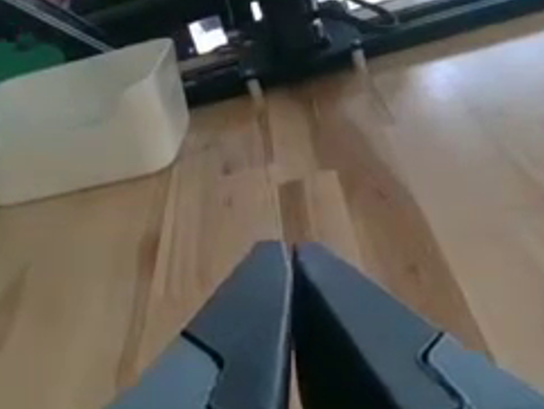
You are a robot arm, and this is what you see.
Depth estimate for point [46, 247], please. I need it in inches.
21.9 in

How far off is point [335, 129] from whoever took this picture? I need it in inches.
23.8 in

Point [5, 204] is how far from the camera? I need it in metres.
0.648 m

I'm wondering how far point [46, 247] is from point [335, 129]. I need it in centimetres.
24.8 cm

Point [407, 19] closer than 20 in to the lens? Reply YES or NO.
NO

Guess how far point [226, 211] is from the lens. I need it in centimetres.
53.1 cm

